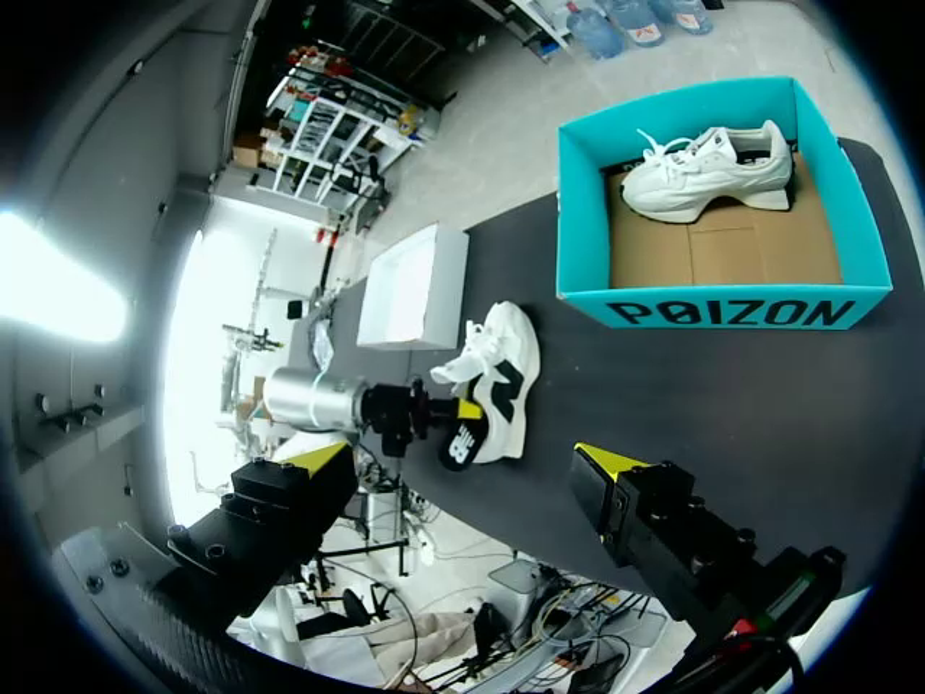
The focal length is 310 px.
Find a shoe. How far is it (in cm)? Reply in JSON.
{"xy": [496, 369], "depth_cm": 49.7}
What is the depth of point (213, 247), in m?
3.368
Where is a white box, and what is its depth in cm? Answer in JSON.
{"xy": [412, 300], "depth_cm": 88.9}
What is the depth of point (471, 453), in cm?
46.1
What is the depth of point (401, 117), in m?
2.617
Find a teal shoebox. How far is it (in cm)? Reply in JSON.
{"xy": [601, 140], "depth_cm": 37.2}
